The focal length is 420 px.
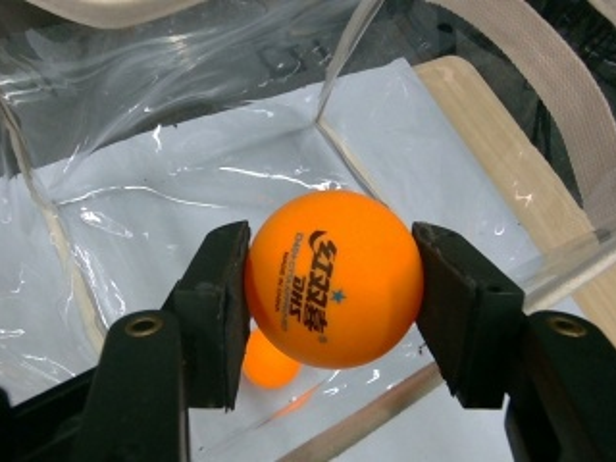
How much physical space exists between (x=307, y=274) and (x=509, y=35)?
0.731 ft

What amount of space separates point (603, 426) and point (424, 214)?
0.325m

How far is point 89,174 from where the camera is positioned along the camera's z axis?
12.27 inches

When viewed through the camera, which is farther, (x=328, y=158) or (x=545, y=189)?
(x=545, y=189)

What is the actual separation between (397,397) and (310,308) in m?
0.027

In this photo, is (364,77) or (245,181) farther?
(364,77)

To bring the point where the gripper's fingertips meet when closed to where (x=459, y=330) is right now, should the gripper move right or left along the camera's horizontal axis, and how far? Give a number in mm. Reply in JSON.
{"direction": "right", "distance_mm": 20}

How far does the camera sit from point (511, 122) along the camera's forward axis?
453 millimetres

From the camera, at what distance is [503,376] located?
0.073 meters

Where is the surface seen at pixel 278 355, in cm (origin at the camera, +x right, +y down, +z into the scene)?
(-1.9, 7.7, 25.8)

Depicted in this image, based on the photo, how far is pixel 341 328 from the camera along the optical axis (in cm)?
6.8

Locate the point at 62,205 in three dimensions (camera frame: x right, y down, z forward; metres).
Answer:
(-0.179, -0.019, 0.299)

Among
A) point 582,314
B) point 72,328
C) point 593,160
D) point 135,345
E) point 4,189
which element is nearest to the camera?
point 135,345

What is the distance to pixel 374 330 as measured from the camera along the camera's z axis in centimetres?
7.0

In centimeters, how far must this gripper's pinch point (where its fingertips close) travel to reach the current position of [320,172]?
25.0

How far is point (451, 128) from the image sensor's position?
410mm

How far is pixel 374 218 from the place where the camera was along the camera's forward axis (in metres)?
0.075

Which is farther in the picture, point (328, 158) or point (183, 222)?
point (328, 158)

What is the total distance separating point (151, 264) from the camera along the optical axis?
0.299m

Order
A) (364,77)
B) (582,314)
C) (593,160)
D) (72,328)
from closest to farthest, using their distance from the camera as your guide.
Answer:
(593,160)
(72,328)
(582,314)
(364,77)

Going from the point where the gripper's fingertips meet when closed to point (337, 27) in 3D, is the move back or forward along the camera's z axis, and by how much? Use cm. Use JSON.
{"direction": "forward", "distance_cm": 15.3}

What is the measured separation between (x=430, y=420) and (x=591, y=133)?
21.1 centimetres

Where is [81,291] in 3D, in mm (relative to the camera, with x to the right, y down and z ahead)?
(-154, 41, 279)

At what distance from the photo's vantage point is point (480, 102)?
45.3cm

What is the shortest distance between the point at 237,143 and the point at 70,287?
16.8 centimetres

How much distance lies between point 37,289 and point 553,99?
0.336 m

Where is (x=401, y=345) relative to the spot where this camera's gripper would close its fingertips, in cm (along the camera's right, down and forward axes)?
(6.4, 8.0, 20.3)
